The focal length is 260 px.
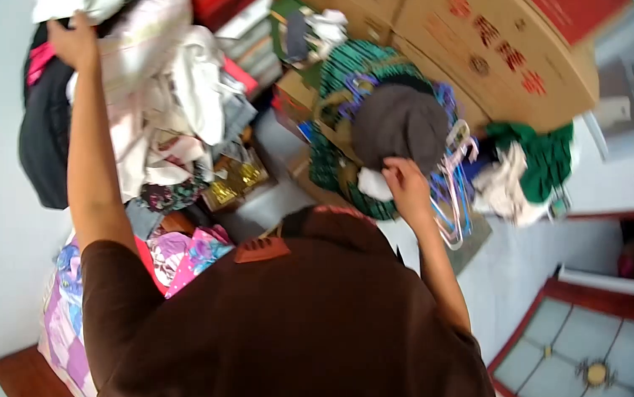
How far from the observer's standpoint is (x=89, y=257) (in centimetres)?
19.1

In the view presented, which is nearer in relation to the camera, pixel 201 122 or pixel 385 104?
pixel 385 104

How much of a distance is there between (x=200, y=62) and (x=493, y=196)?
2.796 ft

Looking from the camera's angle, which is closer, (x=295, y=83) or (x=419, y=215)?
(x=419, y=215)

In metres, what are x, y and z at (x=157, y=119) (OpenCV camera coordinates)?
(-0.377, -0.185, 0.509)

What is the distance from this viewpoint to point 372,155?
565 mm

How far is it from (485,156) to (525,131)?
0.212 m

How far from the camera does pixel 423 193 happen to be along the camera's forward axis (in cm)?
41.7

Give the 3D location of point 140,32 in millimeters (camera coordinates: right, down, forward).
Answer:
(-318, -300, 316)

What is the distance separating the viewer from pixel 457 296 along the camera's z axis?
0.375m

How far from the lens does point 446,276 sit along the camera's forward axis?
1.248ft

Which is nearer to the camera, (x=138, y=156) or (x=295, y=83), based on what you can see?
(x=138, y=156)

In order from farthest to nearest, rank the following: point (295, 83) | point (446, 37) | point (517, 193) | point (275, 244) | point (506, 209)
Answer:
point (295, 83) > point (506, 209) > point (517, 193) > point (446, 37) > point (275, 244)

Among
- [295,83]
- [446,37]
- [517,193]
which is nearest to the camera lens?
[446,37]

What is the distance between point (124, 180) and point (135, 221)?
0.211 meters

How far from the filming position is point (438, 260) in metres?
0.388

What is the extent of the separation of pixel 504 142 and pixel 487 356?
96.75 inches

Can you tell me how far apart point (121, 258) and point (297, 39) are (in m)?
0.734

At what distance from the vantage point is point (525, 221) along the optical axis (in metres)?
0.564

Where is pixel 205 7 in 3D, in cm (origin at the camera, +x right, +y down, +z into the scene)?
(-29.0, -50.5, 49.9)

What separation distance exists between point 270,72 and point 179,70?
0.627 m

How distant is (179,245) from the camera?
91.9cm

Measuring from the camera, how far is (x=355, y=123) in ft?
1.871
